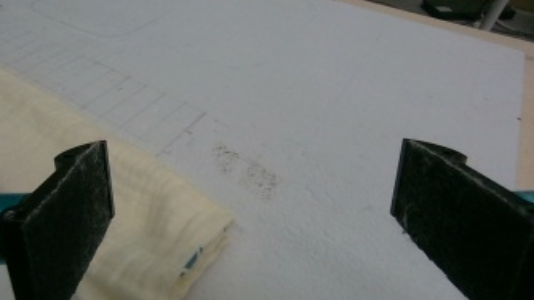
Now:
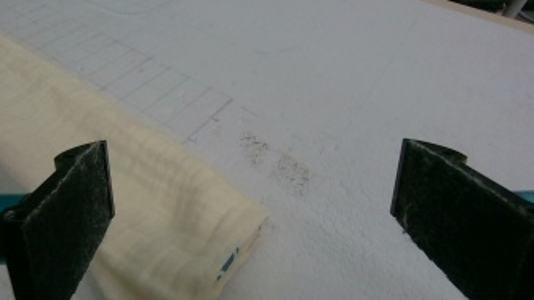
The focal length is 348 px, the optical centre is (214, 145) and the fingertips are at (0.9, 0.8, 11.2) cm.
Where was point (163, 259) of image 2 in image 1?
[132, 261]
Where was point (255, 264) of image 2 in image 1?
[222, 264]
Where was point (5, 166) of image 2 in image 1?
out of view
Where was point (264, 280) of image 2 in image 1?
[231, 278]
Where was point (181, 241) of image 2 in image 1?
[150, 245]
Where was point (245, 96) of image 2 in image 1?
[218, 109]
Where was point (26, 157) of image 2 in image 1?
[7, 173]
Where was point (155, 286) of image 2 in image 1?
[124, 285]
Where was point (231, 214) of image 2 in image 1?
[197, 218]
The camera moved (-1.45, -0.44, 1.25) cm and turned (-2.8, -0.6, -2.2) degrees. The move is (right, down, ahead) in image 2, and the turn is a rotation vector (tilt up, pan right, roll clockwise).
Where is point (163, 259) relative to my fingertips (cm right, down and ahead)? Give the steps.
Same point in image 1: (132, 261)
Lens distortion: small
With the camera's turn undone = (132, 261) rotated by (2.8, 0.6, 2.2) degrees = (133, 239)
Parallax in x = 133 - 163 = -30 px
Pixels from centre = 133 - 214 = -81 px
Depth = (focal length * move right - pixels from centre * move ahead) / parallax = (348 * (-1.45) - (-81) * 1.25) / (-30) = (-504.6 - (-101.25)) / (-30) = -403.35 / (-30) = 13.4 cm
Right of the camera = (x - centre x) * depth / focal length = (163 - 214) * 13.4 / 348 = -2.0 cm
Down from the camera = (y - centre y) * depth / focal length = (259 - 145) * 13.4 / 348 = 4.4 cm
From the fingertips = (right, down, depth) - fingertips = (-2.0, 4.4, 13.4) - (0.9, 0.8, 11.2) = (-2.9, 3.6, 2.2) cm
Is that point where the fingertips would close? no
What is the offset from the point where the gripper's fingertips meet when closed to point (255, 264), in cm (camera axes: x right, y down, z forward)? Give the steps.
Same point in image 1: (222, 264)
Lens distortion: small
With the camera's turn undone = (222, 264) rotated by (2.8, 0.6, 2.2) degrees = (221, 246)
Parallax in x = 221 - 255 = -34 px
Pixels from centre = 221 - 214 = 7 px
Depth = (focal length * move right - pixels from centre * move ahead) / parallax = (348 * (-1.45) - 7 * 1.25) / (-34) = (-504.6 - 8.75) / (-34) = -513.35 / (-34) = 15.1 cm
Right of the camera = (x - centre x) * depth / focal length = (255 - 214) * 15.1 / 348 = 1.8 cm
Down from the camera = (y - centre y) * depth / focal length = (264 - 145) * 15.1 / 348 = 5.2 cm
From the fingertips = (right, down, depth) - fingertips = (1.8, 5.2, 15.1) - (0.9, 0.8, 11.2) = (0.9, 4.4, 3.9) cm
Is that point where the fingertips would close? no
